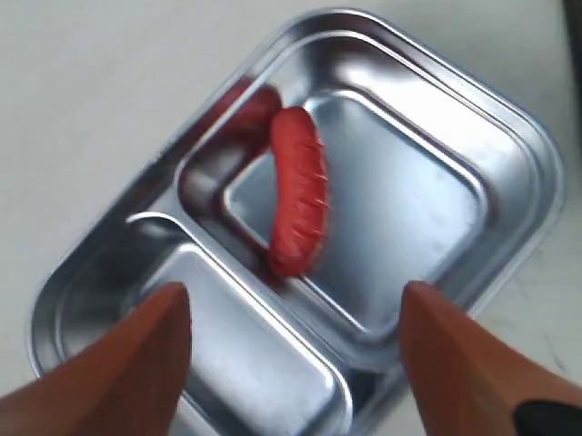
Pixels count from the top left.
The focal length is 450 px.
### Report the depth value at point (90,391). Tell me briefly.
Point (90,391) lies at roughly 6.9 centimetres from the camera.

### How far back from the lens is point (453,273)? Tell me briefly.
Point (453,273) is at a depth of 22.6 centimetres.

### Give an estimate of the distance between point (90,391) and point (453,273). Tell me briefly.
From point (90,391) to point (453,273) it is 19.4 centimetres.

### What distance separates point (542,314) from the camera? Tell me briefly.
From the lens, point (542,314) is about 22.2 centimetres away.

